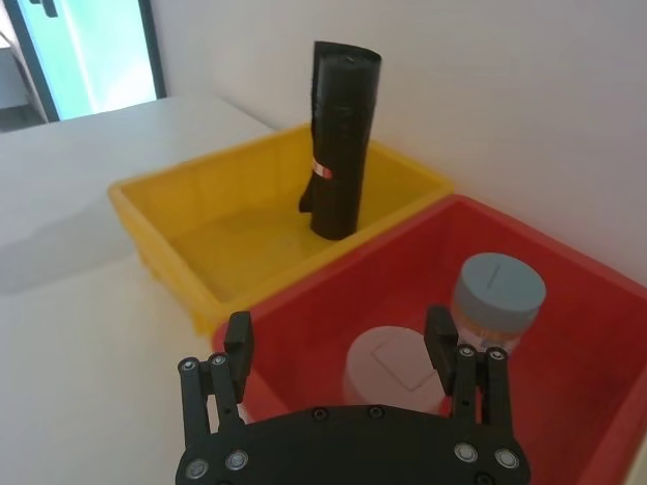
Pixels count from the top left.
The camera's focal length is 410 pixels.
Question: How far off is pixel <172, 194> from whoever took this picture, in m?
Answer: I'd estimate 0.353 metres.

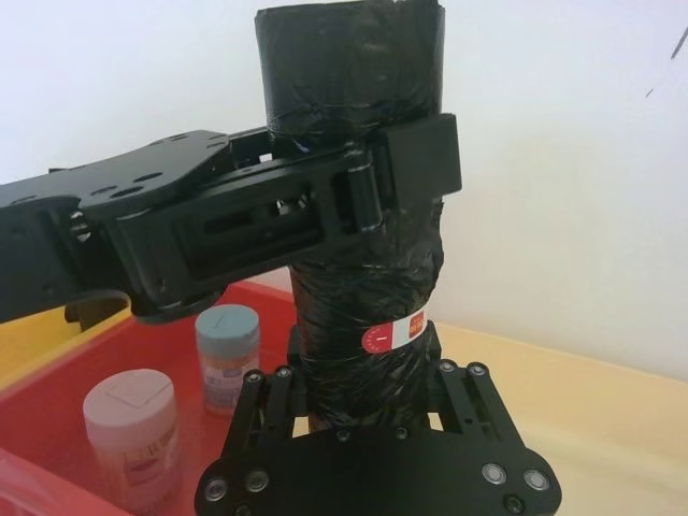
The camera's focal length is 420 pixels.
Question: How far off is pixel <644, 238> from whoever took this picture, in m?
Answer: I'd estimate 0.304 metres.

